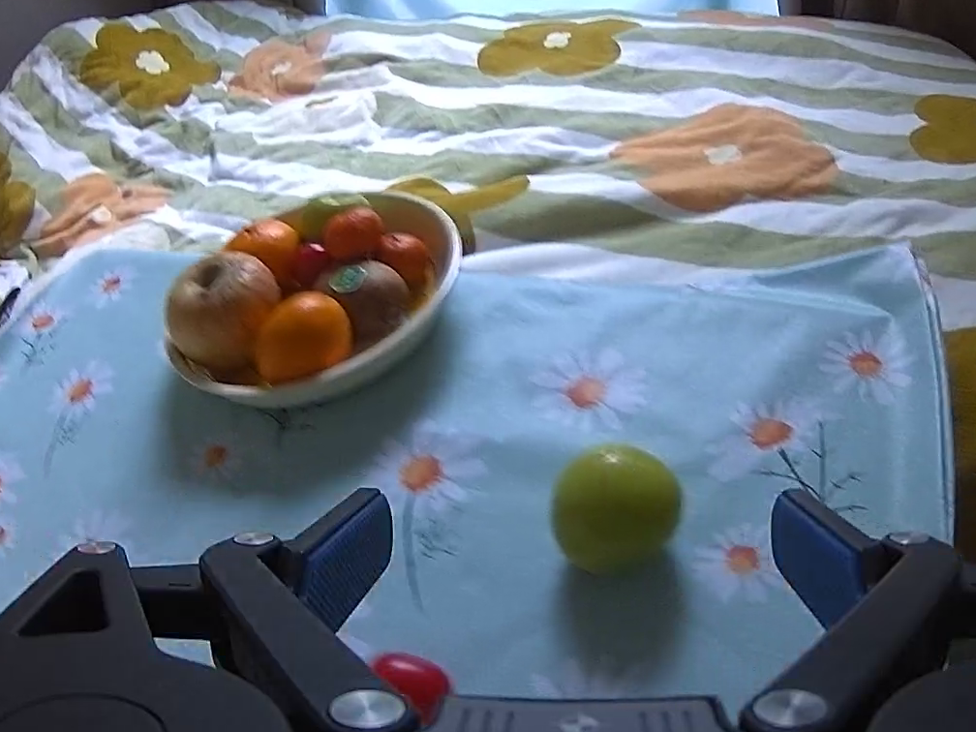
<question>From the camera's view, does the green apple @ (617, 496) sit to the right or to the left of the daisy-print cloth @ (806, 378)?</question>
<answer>Left.</answer>
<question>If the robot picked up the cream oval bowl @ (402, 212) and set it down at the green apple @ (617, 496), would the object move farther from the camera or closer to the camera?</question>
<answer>Closer.</answer>
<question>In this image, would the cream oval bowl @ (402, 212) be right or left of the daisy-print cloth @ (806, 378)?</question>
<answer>Left.</answer>
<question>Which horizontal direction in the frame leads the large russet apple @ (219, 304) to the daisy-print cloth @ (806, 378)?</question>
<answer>Right.</answer>
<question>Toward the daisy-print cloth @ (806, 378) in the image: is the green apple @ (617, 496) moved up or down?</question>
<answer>Up.</answer>
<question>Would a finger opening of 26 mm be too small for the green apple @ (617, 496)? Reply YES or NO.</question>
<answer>YES.</answer>
